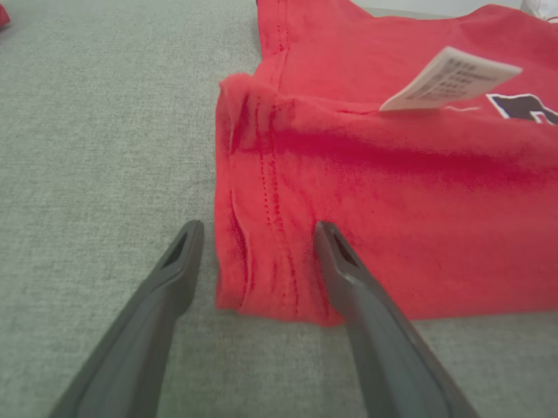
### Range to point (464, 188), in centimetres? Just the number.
12.0

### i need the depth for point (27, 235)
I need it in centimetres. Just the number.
9.3

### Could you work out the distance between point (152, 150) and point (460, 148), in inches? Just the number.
5.0

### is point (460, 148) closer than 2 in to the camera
no

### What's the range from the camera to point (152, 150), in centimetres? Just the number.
11.9

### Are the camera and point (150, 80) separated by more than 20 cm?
no

